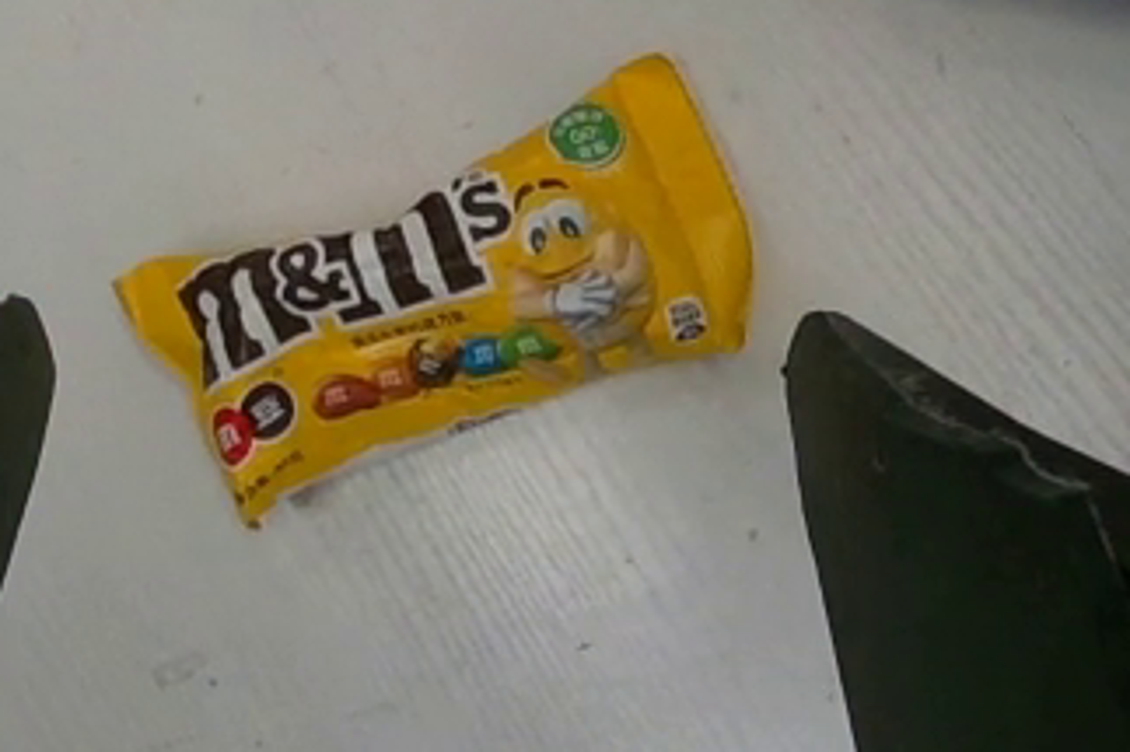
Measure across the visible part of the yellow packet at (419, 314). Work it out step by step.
True span: about 12.1 cm
Endpoints: (198, 405), (729, 187)
Span in pixels = sqrt((729 - 198)^2 + (405 - 187)^2) = 574 px
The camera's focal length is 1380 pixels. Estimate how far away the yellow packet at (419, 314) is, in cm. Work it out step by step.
Distance = focal length * true span / span in pixels = 1380 * 12.1 / 574 = 29.1 cm
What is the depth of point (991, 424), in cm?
10.9
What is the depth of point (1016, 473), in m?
0.097
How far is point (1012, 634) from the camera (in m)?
0.090
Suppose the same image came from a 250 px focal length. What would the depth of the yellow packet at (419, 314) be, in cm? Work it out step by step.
Distance = focal length * true span / span in pixels = 250 * 12.1 / 574 = 5.3 cm
